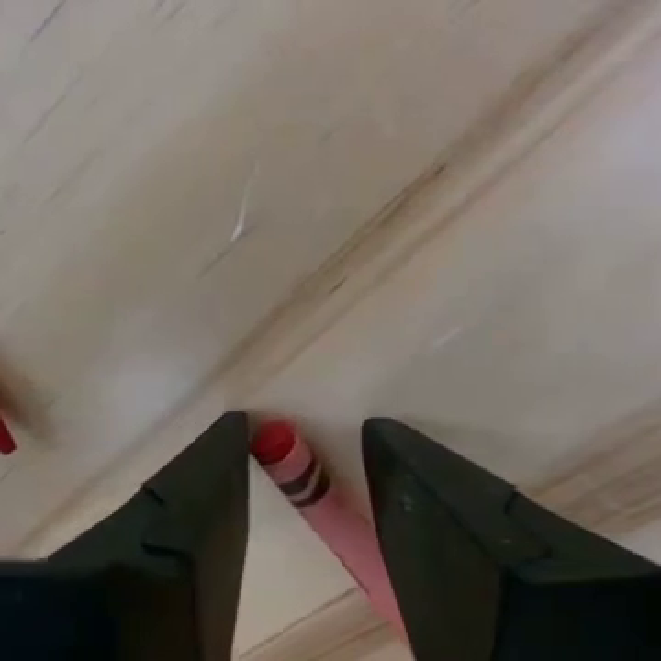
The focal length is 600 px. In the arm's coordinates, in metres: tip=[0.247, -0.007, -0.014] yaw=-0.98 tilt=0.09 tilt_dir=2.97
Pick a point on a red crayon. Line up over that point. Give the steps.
Red crayon: pixel (280, 448)
Spot straight below the gripper: (313, 439)
Gap right in the picture: about -0.007 m
Gap up in the picture: about 0.001 m
Picture right, in the arm's axes = (cos(yaw), sin(yaw)) = (cos(-0.98), sin(-0.98)) = (0.557, -0.830)
Picture up, in the arm's axes = (-sin(yaw), cos(yaw)) = (0.830, 0.557)
Move = gap right * picture right + gap up * picture up = -0.007 * (0.557, -0.830) + 0.001 * (0.830, 0.557) = (-0.003, 0.006) m
Target = tip + move = (0.247, -0.007) + (-0.003, 0.006) = (0.244, -0.001) m
Distance to move = sqrt((-0.003)^2 + 0.006^2) = 0.007 m
Lined up to begin with (within 0.02 m)? 0.007 < 0.02, so yes
